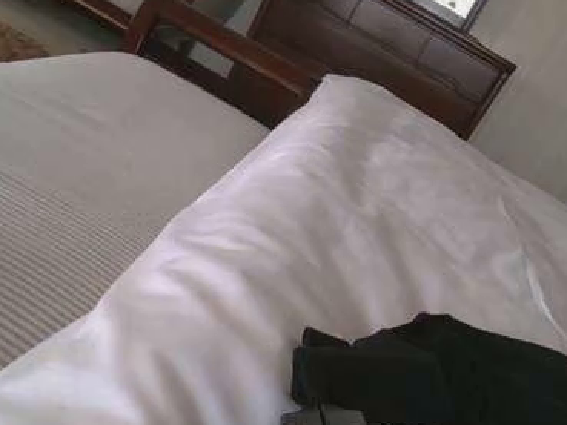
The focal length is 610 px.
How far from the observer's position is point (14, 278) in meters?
0.522

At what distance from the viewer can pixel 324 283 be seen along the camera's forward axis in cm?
40.6

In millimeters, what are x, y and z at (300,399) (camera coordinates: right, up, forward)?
(7, -83, 260)

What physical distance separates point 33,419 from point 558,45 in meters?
3.421

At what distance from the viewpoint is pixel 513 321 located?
49.1cm

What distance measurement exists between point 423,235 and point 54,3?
3.214 m

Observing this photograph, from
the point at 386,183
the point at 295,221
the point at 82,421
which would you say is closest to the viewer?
the point at 82,421

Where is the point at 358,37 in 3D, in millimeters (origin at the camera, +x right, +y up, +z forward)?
(344, 790, 2863)

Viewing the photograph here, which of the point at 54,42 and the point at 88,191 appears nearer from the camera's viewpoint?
the point at 88,191

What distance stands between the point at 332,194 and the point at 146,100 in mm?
685

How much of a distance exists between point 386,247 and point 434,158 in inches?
20.79

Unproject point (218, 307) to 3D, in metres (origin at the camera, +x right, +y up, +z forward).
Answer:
(-0.034, -0.050, 0.314)

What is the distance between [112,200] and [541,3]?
2.983 meters

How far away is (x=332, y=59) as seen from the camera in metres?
2.904

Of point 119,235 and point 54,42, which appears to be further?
point 54,42

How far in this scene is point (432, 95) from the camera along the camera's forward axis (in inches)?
113.10

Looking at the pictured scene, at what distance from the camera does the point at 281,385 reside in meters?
0.267

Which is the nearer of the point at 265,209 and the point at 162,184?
the point at 265,209

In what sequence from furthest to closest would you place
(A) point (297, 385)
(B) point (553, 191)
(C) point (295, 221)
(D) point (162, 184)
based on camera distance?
(B) point (553, 191)
(D) point (162, 184)
(C) point (295, 221)
(A) point (297, 385)

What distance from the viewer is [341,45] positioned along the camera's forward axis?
2.885 meters

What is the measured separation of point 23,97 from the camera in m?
0.890

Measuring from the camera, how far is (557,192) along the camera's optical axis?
334.5 cm

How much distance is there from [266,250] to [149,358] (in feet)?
0.506
